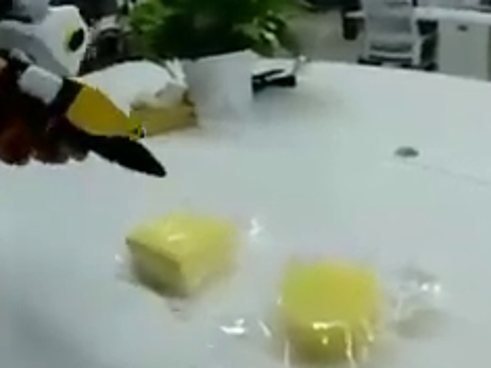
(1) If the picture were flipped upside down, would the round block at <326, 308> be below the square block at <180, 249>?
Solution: no
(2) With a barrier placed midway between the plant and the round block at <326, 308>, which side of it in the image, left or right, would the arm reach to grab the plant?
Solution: left
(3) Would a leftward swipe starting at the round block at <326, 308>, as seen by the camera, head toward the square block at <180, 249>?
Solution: yes
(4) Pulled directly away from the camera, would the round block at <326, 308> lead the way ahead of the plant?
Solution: no
